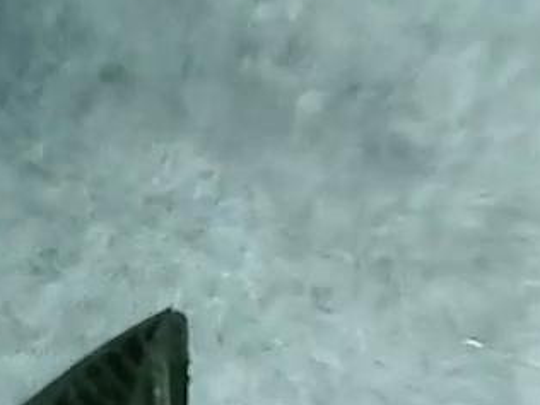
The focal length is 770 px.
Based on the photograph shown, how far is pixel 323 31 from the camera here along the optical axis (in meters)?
0.176

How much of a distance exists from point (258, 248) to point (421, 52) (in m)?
0.059

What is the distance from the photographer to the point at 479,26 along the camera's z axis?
0.586 feet

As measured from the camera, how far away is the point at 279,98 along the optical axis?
0.582ft

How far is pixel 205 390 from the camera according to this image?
18.8 cm

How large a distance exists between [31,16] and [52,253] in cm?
5.4

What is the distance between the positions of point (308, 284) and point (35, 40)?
0.278ft

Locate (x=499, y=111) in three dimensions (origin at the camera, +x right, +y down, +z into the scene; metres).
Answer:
(0.054, -0.021, 0.182)

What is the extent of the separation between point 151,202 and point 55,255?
2.6cm

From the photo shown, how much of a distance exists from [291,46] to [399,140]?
33 millimetres

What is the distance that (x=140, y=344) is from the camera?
0.115 m

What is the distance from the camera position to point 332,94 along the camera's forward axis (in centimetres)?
17.8

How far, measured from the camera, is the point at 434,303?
18.9 centimetres

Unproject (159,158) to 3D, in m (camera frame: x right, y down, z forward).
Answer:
(-0.025, -0.010, 0.177)

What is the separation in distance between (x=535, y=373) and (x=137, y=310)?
0.100 metres

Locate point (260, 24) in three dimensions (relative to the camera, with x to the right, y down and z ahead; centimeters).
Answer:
(-0.2, -4.0, 17.4)

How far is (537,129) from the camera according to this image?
0.183 metres

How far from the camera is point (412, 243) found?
0.186 m
